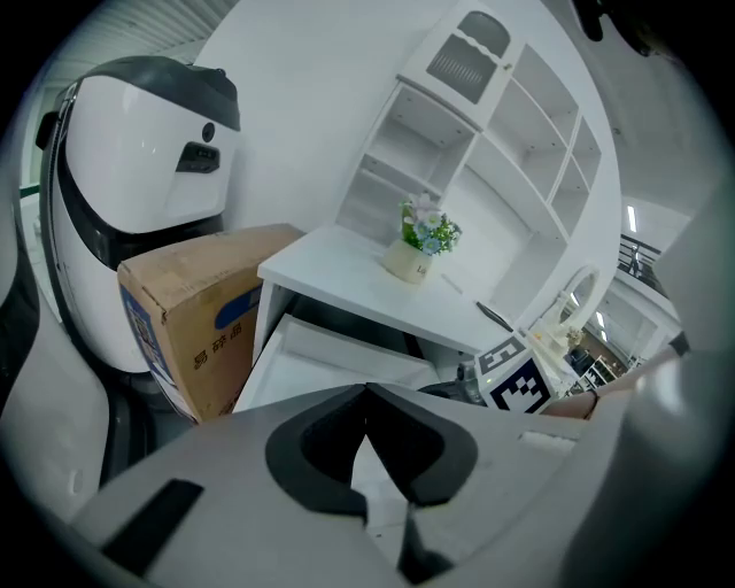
Of the point at (x=346, y=222) and the point at (x=371, y=137), which lies nearer to the camera?
Answer:
point at (x=371, y=137)
What distance is the point at (x=208, y=312) from the camera at? Answer in cm. Just the number.
Answer:
23.4
In this picture, how far from the camera is the spot at (x=311, y=357)? Answer in cm. Just the number.
Answer:
33.9
How much depth separates the point at (x=495, y=376) from the point at (x=229, y=332)? Answer in cm. Just the number.
Answer:
18.8
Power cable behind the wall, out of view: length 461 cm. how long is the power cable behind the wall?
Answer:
The power cable behind the wall is 461 cm long.
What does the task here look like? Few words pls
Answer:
Opening or closing a drawer
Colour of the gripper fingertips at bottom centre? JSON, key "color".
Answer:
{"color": "black"}
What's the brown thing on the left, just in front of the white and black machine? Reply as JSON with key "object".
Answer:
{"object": "cardboard box"}
